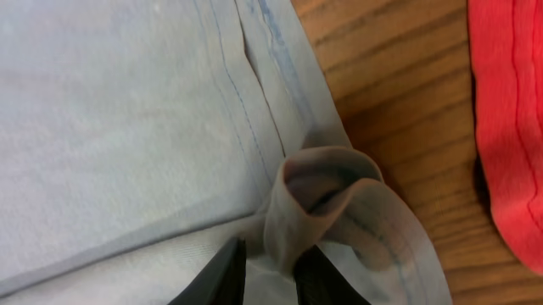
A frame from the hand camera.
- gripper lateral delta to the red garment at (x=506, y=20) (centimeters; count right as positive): 7.7
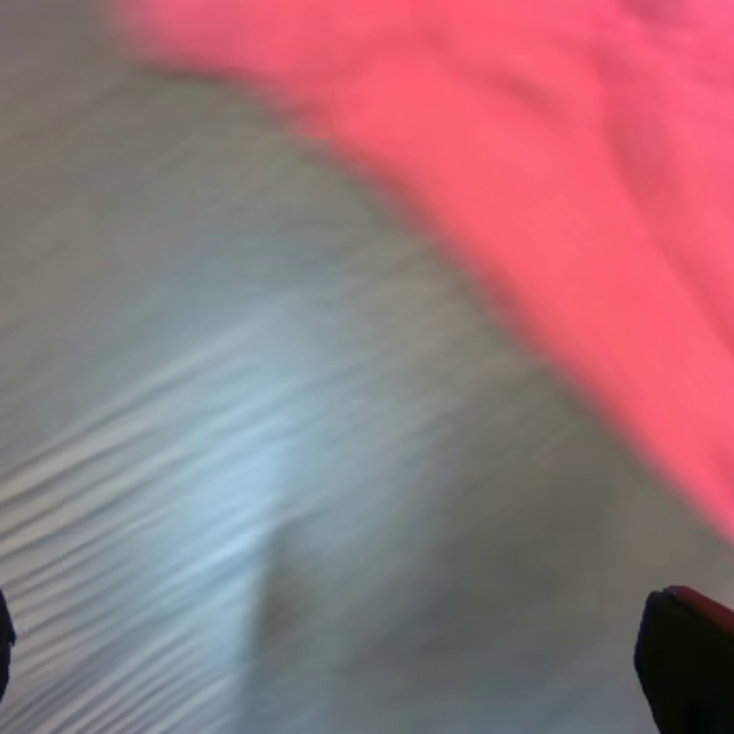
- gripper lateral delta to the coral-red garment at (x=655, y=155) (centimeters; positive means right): 12.4
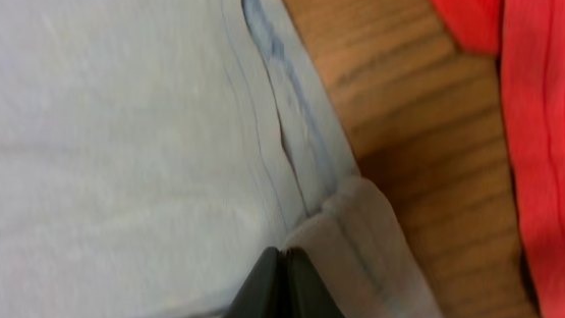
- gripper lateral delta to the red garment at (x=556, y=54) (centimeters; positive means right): 8.5
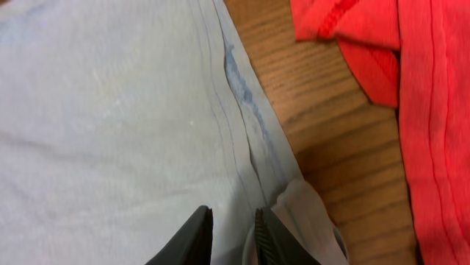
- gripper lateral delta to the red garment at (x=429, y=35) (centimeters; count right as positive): 8.9
